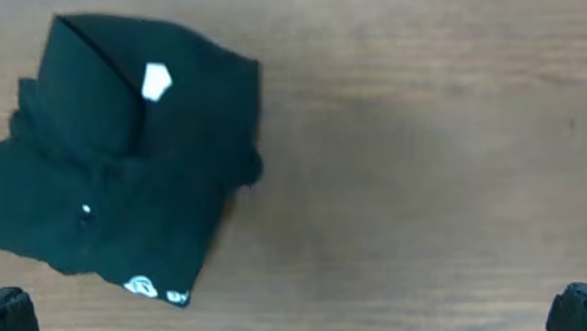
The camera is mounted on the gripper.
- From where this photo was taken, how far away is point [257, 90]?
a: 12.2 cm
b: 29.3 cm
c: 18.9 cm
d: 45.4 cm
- d
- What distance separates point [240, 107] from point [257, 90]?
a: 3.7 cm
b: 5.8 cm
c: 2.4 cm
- c
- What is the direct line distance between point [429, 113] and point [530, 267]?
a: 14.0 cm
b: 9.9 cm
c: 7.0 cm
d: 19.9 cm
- a
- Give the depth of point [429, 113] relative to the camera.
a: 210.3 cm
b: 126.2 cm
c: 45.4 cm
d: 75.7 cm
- c
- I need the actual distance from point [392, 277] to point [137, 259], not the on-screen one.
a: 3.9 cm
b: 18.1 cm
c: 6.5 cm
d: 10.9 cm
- b
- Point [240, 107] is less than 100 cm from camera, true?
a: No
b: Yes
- b
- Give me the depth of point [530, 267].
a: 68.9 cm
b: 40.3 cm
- b
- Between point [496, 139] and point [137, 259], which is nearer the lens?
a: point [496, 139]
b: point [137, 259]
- b
